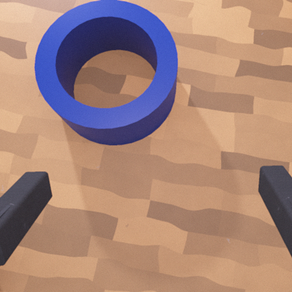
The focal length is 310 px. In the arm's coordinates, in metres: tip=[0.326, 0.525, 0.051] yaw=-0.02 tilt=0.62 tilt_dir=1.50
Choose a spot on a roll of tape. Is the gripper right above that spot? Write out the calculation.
Roll of tape: at (95, 38)
Going straight down, the gripper lands at: (159, 202)
Gap right in the picture ≈ -0.053 m
Gap up in the picture ≈ 0.136 m
Picture right, in the arm's axes = (cos(yaw), sin(yaw)) = (cos(-0.02), sin(-0.02)) = (1.000, -0.020)
Picture up, in the arm's axes = (-sin(yaw), cos(yaw)) = (0.020, 1.000)
Move = gap right · picture right + gap up · picture up = -0.053 · (1.000, -0.020) + 0.136 · (0.020, 1.000) = (-0.050, 0.137) m
Target = tip + move = (0.326, 0.525) + (-0.050, 0.137) = (0.276, 0.662) m
Distance to move = √((-0.050)² + 0.137²) = 0.146 m
Lined up (within 0.02 m)? 0.146 ≥ 0.02, so no
